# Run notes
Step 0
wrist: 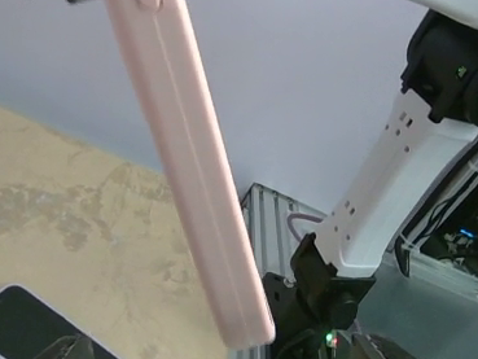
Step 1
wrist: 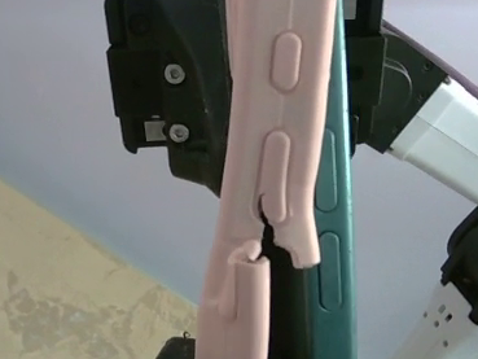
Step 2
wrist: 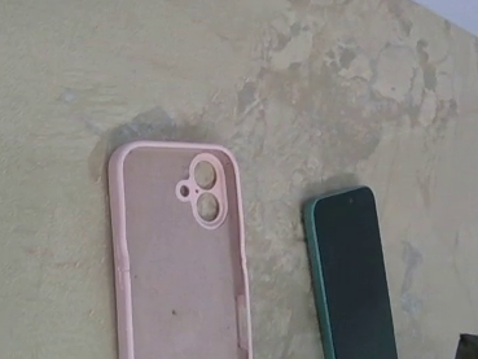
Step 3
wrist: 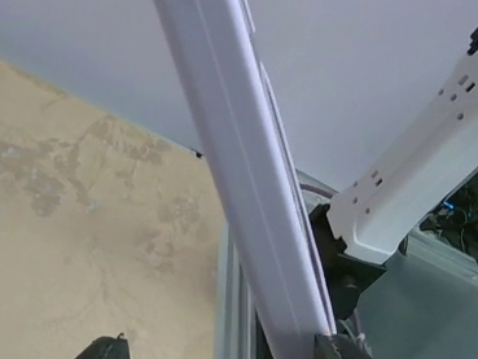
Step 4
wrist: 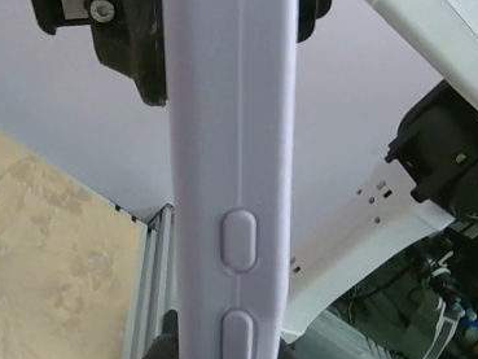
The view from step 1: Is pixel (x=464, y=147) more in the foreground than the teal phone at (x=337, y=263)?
No

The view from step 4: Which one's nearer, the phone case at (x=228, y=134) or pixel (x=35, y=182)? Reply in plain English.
The phone case at (x=228, y=134).

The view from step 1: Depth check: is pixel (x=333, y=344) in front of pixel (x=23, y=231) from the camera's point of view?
Yes

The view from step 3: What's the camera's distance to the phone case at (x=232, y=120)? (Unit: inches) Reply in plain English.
Close to 3.0 inches.

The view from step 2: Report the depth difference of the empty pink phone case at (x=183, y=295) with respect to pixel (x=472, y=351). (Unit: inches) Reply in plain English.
by 6.9 inches

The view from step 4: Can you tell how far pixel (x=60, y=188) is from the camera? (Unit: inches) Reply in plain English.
That's 25.3 inches.

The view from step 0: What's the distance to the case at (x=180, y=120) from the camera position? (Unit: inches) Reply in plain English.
Its depth is about 3.6 inches.

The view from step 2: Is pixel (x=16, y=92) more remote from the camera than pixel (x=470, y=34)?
No

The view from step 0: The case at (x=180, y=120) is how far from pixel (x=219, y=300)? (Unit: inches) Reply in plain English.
Roughly 1.6 inches in a straight line.

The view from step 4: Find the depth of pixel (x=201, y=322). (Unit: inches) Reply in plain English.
About 2.5 inches.

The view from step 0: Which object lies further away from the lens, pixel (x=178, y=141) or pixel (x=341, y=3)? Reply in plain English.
The farther one is pixel (x=341, y=3).

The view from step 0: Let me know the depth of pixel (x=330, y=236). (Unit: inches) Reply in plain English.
21.0 inches.

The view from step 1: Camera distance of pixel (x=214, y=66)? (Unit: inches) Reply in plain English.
It's 5.5 inches away.

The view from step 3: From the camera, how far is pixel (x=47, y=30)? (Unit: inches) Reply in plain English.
That's 27.2 inches.

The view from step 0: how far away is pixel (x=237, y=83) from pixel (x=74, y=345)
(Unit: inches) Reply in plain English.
Roughly 28.8 inches in a straight line.

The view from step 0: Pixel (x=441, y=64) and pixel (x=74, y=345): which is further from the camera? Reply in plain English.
Pixel (x=441, y=64), it's more distant.

